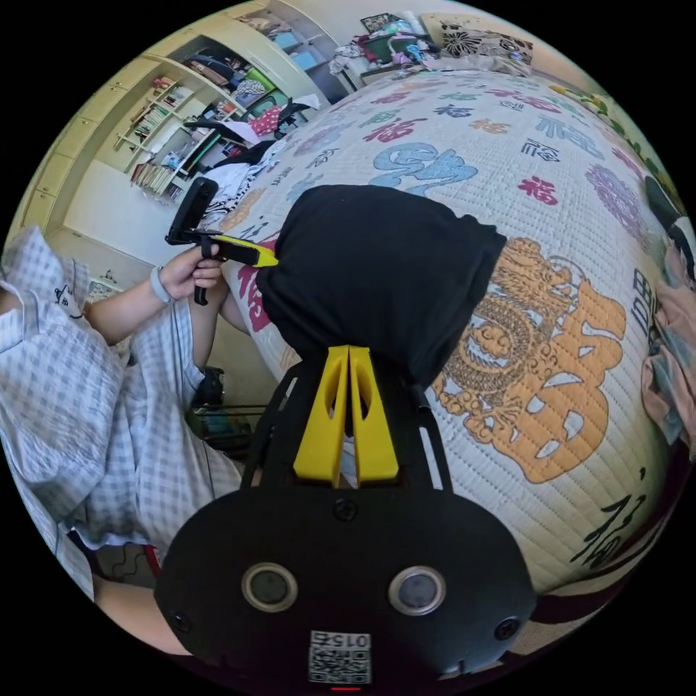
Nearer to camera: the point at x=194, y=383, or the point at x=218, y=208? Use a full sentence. Out of the point at x=194, y=383 and the point at x=218, y=208, closest to the camera is the point at x=194, y=383.
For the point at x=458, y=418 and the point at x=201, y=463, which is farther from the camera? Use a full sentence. Of the point at x=458, y=418 and the point at x=201, y=463, the more remote from the camera is the point at x=201, y=463.
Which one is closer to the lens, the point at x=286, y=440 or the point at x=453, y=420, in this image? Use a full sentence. Weighing the point at x=286, y=440 against the point at x=453, y=420 for camera distance, the nearer is the point at x=286, y=440.
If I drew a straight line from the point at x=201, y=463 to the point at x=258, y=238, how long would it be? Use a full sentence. Taking depth into account, the point at x=201, y=463 and the point at x=258, y=238 are 37.6 centimeters apart.
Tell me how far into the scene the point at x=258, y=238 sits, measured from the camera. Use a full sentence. The point at x=258, y=238 has a depth from the camera of 31.6 centimeters.
